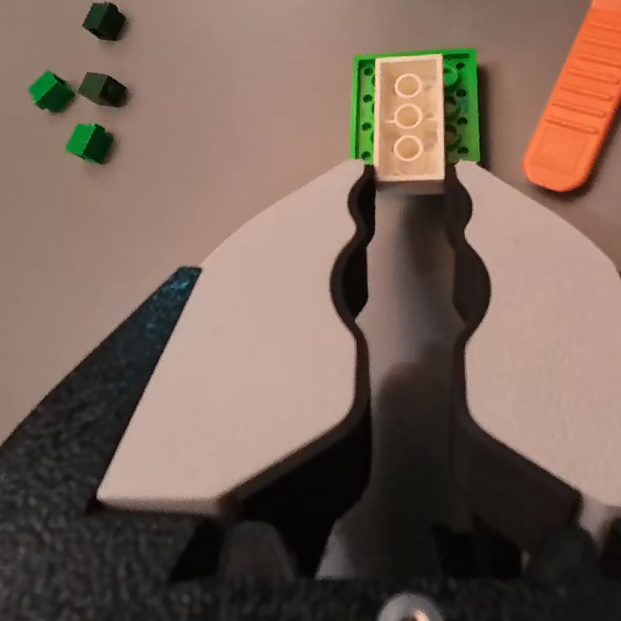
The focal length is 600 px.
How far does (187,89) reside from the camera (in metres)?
0.191

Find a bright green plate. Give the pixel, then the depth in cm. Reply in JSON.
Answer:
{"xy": [466, 108], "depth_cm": 14.0}

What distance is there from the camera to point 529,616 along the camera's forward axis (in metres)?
0.053

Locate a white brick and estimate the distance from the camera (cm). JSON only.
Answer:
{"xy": [409, 119], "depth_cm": 13.5}

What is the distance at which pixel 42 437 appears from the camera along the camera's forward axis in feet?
0.257

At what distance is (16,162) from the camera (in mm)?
218

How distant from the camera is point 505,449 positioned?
0.226 feet

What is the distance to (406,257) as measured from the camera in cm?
14.8

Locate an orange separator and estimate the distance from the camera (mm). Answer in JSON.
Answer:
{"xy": [604, 53], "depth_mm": 127}

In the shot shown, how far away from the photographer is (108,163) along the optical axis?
0.654 feet

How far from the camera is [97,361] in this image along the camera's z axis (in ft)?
0.282
